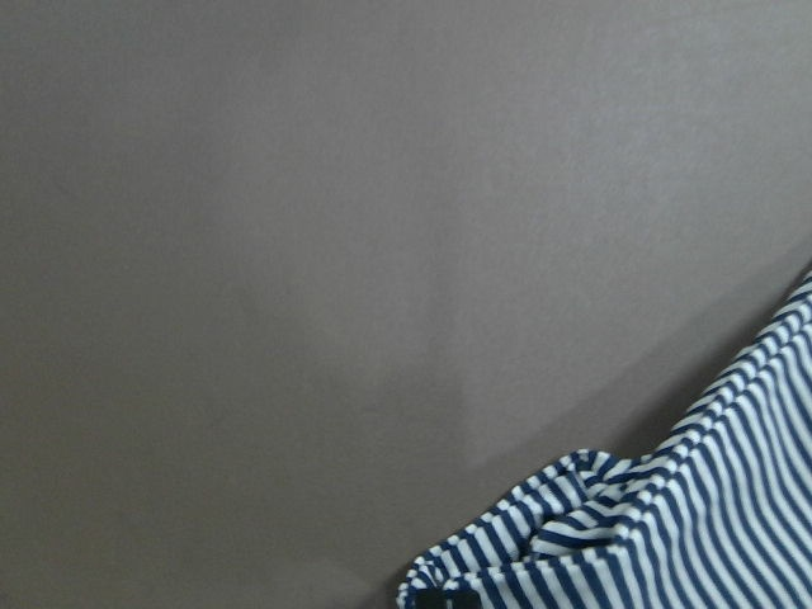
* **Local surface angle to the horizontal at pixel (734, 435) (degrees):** 12
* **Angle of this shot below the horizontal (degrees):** 78
